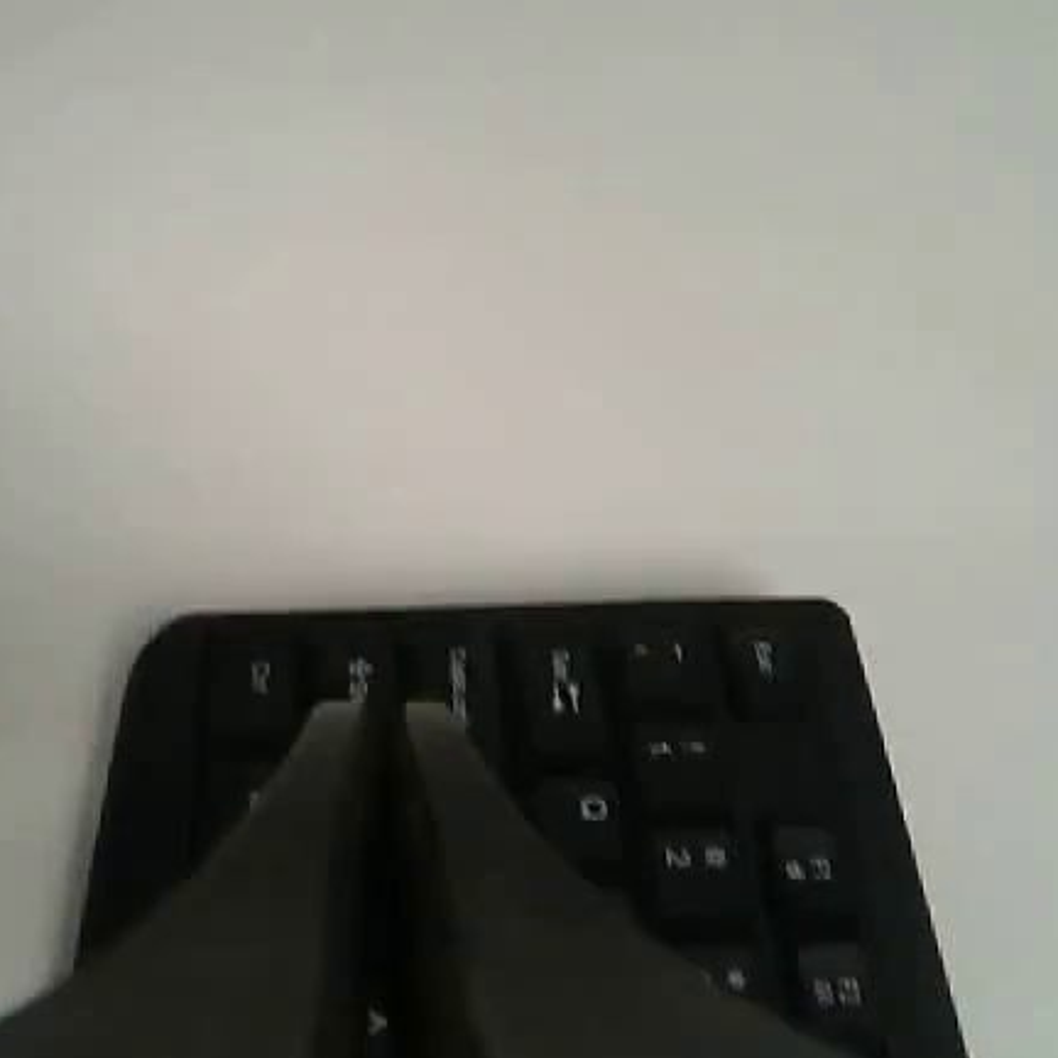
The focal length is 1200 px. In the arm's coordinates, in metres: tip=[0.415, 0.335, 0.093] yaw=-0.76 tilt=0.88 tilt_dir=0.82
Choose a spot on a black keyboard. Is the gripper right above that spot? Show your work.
Black keyboard: pixel (691, 748)
Spot straight below the gripper: (362, 1014)
Error right in the picture ≈ 0.058 m
Error up in the picture ≈ 0.042 m
Picture right, in the arm's axes = (cos(yaw), sin(yaw)) = (cos(-0.76), sin(-0.76)) = (0.725, -0.689)
Picture up, in the arm's axes = (-sin(yaw), cos(yaw)) = (0.689, 0.725)
Move = error right * picture right + error up * picture up = 0.058 * (0.725, -0.689) + 0.042 * (0.689, 0.725) = (0.071, -0.010) m
Target = tip + move = (0.415, 0.335) + (0.071, -0.010) = (0.486, 0.325) m
Distance to move = sqrt(0.071^2 + (-0.010)^2) = 0.072 m
Lined up (within 0.02 m)? 0.072 >= 0.02, so no
